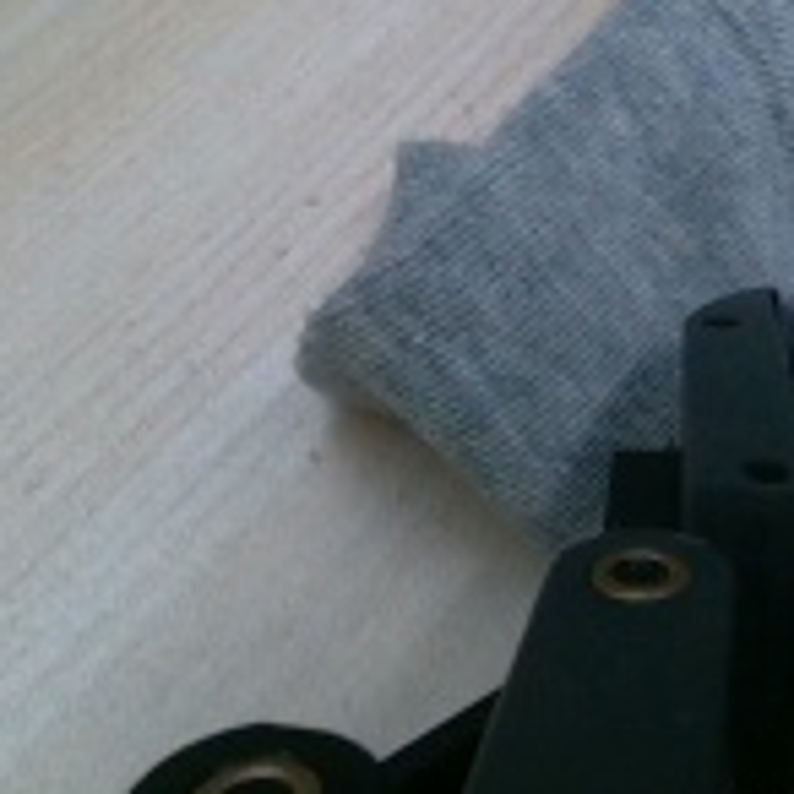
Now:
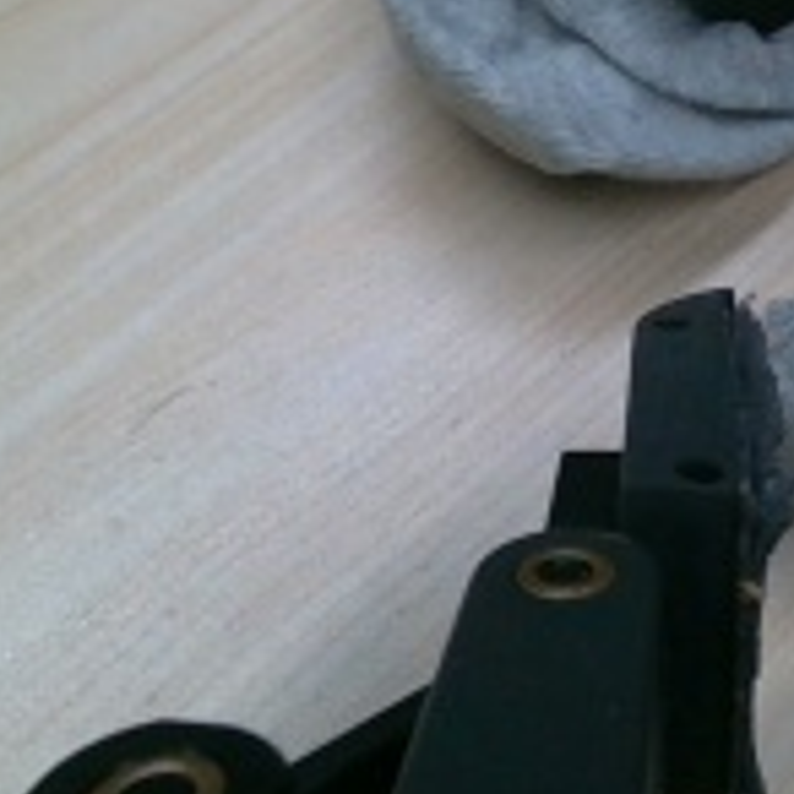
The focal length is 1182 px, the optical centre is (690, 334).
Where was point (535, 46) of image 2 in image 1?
moved
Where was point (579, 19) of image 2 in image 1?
moved
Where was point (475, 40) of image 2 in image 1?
moved
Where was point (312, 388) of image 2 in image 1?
out of view
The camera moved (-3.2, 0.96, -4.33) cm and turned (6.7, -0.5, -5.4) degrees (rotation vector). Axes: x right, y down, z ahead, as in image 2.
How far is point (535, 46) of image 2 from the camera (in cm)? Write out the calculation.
In image 1: it moved, so can't triangulate
Estimated depth ≈ 17.5 cm
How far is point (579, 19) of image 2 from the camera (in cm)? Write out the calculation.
In image 1: it moved, so can't triangulate
Estimated depth ≈ 17.4 cm
